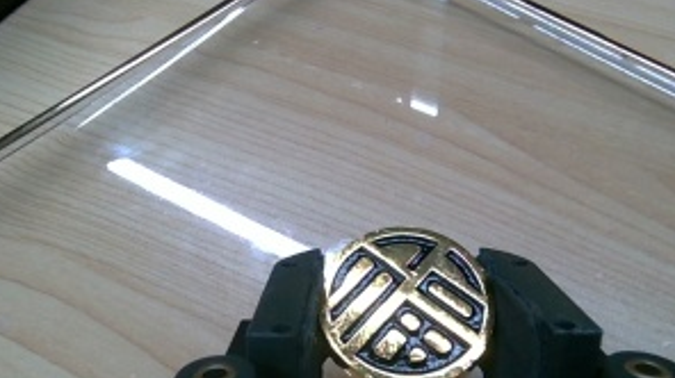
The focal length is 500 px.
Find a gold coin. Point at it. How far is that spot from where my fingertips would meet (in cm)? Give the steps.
Where the fingertips would meet: at (396, 281), depth ~ 11.2 cm
Gold coin: at (407, 308), depth ~ 8.7 cm
Forward = object depth - fingertip depth = 8.7 - 11.2 = -2.5 cm
Right of the fingertips ~ 0.0 cm
Down from the fingertips ~ 0.3 cm
Distance = sqrt(forward**2 + right**2 + down**2) = sqrt((-2.5)**2 + 0.0**2 + 0.3**2) = 2.5 cm
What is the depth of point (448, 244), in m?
0.092
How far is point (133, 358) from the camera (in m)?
0.124
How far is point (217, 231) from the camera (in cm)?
14.2
